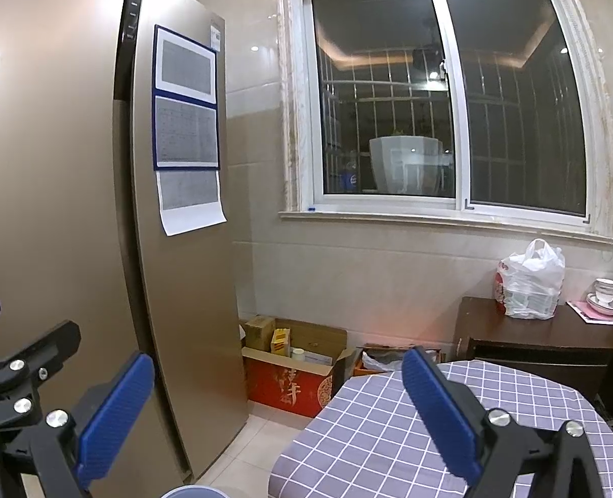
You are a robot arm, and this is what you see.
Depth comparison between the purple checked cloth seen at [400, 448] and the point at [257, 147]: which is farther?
Probably the point at [257, 147].
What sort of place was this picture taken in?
It looks like a kitchen or dining area in a home, with tiled walls and a light tiled floor.
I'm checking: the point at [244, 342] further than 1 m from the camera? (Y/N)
Y
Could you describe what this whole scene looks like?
A tall metallic fridge with papers attached to its side stands on the left, and a sliding window with dark glass is set in a tiled wall. A table with a checked cloth is in the foreground, with a red cardboard box on the floor behind it and a white plastic bag on a dark cabinet to the right. Two blue-padded gripper fingers reach in from the bottom edges.
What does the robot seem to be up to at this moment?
No clear task is visible, as the open gripper is holding nothing while it faces the room.
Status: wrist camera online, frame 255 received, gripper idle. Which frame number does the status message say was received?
Frame 255
